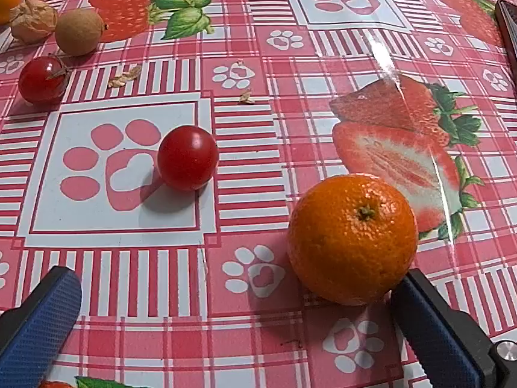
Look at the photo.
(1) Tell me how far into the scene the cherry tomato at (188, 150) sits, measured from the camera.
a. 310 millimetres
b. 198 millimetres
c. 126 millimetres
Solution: c. 126 millimetres
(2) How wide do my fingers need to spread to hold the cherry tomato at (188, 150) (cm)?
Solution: 2.1 centimetres
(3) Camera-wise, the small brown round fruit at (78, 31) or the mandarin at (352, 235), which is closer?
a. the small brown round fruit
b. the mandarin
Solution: b. the mandarin
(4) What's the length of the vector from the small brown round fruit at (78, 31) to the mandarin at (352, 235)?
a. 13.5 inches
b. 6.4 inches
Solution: b. 6.4 inches
